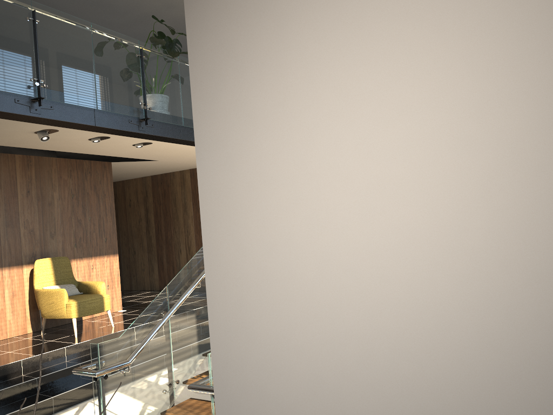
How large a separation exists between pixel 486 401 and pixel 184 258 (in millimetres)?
10529

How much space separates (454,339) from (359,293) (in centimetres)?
11

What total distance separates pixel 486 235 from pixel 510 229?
21 mm

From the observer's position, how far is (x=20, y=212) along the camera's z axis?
7.19 m

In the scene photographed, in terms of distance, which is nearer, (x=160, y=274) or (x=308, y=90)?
(x=308, y=90)

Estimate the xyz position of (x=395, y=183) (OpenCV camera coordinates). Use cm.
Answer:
(13, -3, 51)

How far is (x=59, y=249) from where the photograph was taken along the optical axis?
25.2 feet

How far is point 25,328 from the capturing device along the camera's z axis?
7122mm

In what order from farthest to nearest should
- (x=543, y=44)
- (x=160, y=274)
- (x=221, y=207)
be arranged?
1. (x=160, y=274)
2. (x=221, y=207)
3. (x=543, y=44)

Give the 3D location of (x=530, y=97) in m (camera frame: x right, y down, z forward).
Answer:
(0.23, -0.11, 0.44)

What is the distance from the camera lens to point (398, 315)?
51cm

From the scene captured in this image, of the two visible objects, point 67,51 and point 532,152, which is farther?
point 67,51

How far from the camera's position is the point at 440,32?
48 cm

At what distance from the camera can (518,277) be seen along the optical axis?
45 cm

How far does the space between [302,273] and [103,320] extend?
793cm

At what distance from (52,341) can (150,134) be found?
10.2 feet

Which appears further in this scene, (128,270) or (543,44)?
(128,270)

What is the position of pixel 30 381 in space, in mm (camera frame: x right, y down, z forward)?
(-2751, 1874, 5355)

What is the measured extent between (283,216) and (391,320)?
6.9 inches

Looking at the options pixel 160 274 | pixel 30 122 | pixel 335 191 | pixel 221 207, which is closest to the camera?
pixel 335 191

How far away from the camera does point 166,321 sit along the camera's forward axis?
4.10 meters

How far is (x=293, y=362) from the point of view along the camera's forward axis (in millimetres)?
582

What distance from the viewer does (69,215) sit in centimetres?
790
